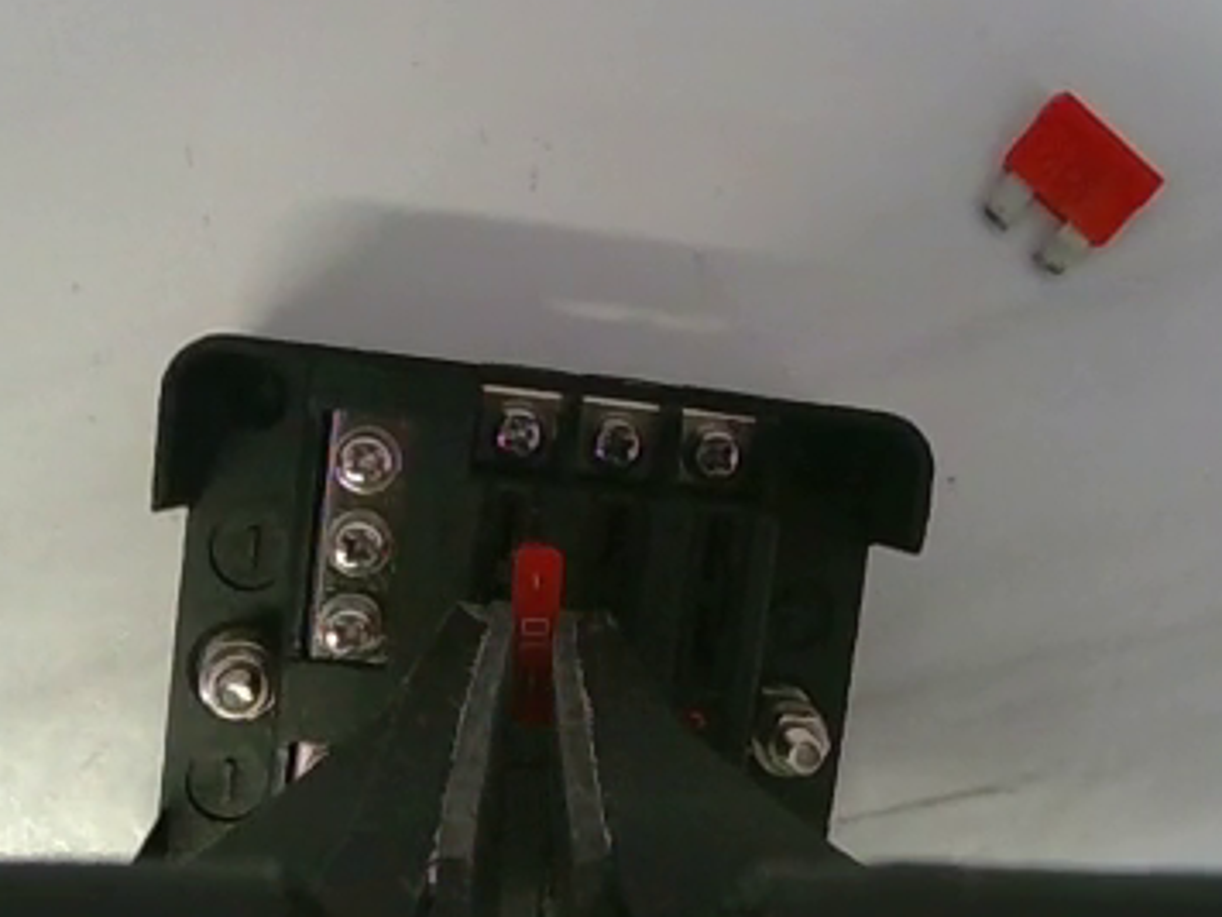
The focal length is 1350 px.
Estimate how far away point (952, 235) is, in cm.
18.5
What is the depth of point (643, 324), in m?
0.184
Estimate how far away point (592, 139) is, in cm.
18.1
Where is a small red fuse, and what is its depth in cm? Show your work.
Pixel: (1069, 166)
Edge pixels: (1016, 144), (1113, 231)
Size in pixels = √((1113 - 1016)² + (231 - 144)²) = 130 px
Actual size ≈ 1.8 cm
Depth = focal length × actual size / size in pixels = 1350 × 1.8 / 130 = 18.7 cm
